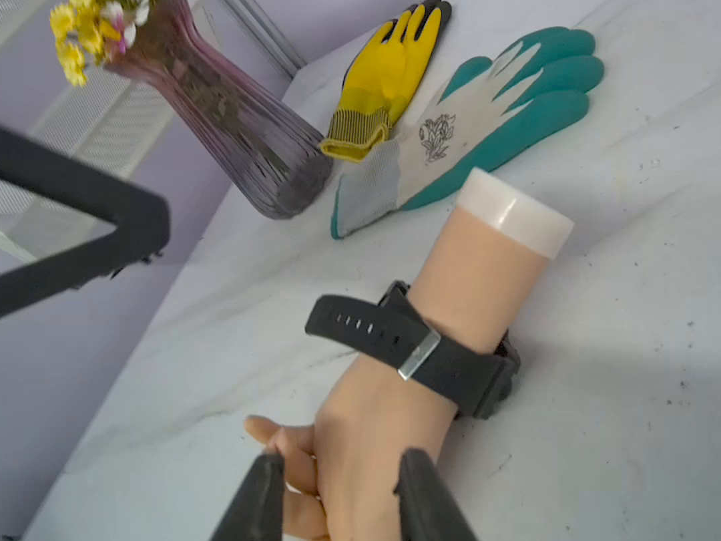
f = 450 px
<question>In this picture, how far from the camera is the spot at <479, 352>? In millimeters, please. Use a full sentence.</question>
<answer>The spot at <479, 352> has a depth from the camera of 202 mm.</answer>
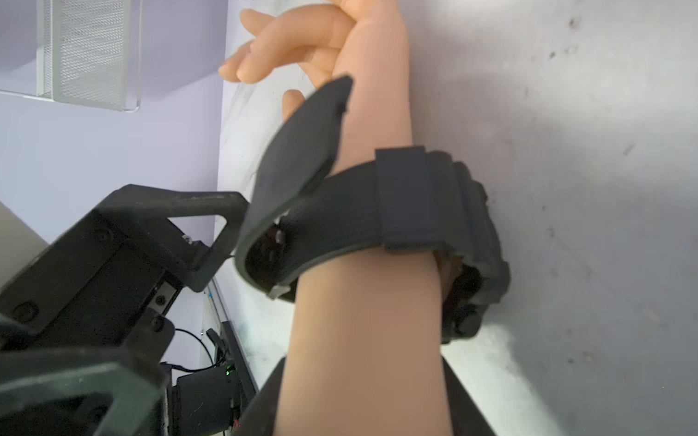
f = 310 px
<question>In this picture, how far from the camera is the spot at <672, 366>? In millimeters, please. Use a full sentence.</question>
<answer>The spot at <672, 366> has a depth from the camera of 70 mm.</answer>
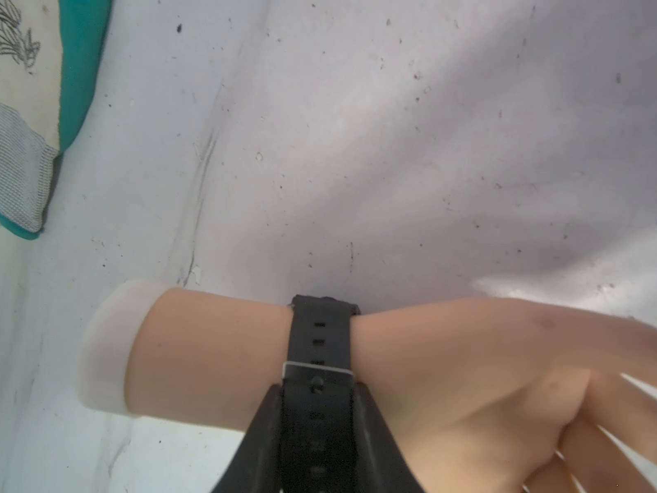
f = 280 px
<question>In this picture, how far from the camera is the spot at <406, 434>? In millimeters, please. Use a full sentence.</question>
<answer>The spot at <406, 434> has a depth from the camera of 95 mm.</answer>
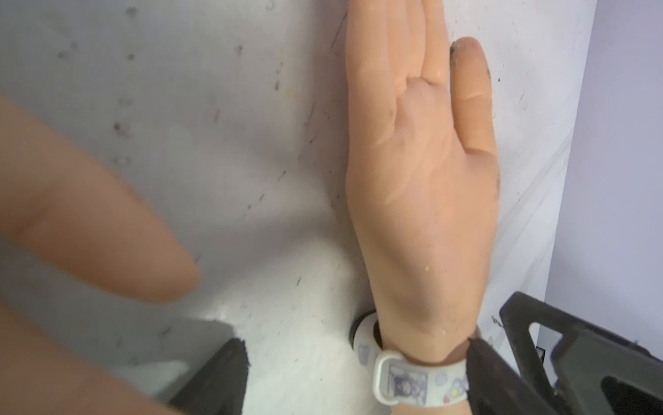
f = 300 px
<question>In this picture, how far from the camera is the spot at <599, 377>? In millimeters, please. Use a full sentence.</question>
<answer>The spot at <599, 377> has a depth from the camera of 101 mm.</answer>
